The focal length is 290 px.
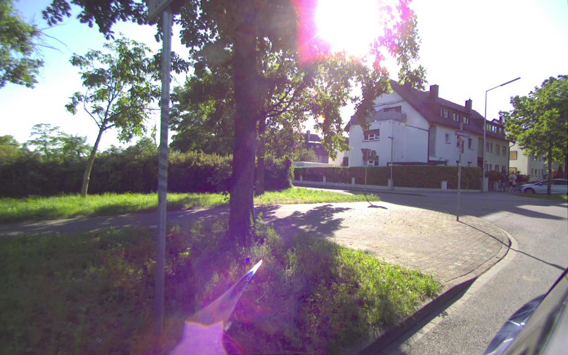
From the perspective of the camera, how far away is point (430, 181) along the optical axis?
80.2 feet

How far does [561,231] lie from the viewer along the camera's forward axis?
7909 millimetres

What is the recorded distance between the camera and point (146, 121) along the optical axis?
1089 cm

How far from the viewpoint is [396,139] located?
30068 millimetres

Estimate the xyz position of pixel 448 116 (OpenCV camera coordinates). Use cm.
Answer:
(1849, -613, 3229)

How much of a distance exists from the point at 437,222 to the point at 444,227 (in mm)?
745

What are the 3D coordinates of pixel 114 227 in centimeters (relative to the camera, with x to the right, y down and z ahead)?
(-356, 110, 630)

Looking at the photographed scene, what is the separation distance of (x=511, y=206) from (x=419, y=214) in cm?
670

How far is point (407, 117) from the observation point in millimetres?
31098

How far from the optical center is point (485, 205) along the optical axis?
13840 mm

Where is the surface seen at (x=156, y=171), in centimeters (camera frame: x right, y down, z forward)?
(-725, -14, 1714)

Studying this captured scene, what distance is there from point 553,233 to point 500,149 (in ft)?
139

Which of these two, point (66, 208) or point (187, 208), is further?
point (187, 208)

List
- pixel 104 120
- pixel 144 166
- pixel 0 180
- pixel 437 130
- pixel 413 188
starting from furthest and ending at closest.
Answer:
1. pixel 437 130
2. pixel 413 188
3. pixel 144 166
4. pixel 0 180
5. pixel 104 120

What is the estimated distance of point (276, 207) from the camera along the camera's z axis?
10278mm

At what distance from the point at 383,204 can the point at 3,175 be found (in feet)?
57.6

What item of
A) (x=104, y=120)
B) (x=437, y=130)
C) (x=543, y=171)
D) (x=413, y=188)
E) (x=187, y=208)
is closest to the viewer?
(x=187, y=208)

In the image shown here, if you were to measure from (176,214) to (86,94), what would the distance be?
7.03m

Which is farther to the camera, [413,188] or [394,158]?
[394,158]

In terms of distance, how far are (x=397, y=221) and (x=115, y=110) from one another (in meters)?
11.3

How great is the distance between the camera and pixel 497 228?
7.91 metres

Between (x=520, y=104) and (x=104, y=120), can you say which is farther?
(x=520, y=104)

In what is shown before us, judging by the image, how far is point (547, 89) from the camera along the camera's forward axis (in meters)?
31.7
